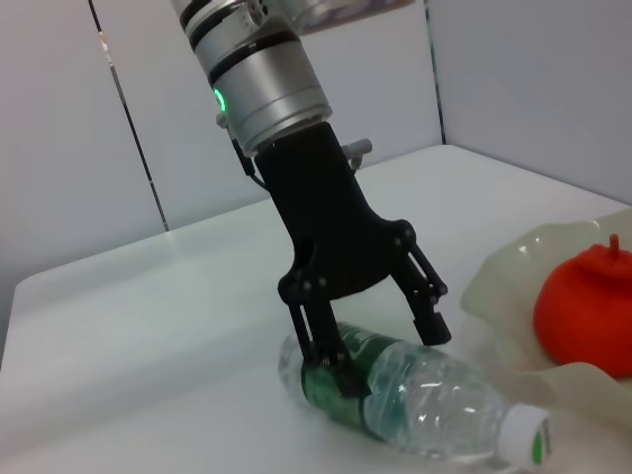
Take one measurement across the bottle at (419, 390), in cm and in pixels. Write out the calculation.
Real size ≈ 5.8 cm
Edge pixels: (394, 446), (438, 351)
Apparent size = √((438 - 394)² + (446 - 351)²) = 105 px
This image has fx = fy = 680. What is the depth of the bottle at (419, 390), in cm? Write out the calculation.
Distance = focal length · real size / apparent size = 680 · 5.8 / 105 = 37.6 cm
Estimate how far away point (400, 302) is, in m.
0.578
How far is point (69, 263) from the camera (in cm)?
86.6
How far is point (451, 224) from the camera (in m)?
0.699
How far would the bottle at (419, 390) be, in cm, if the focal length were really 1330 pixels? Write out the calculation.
Distance = focal length · real size / apparent size = 1330 · 5.8 / 105 = 73.5 cm
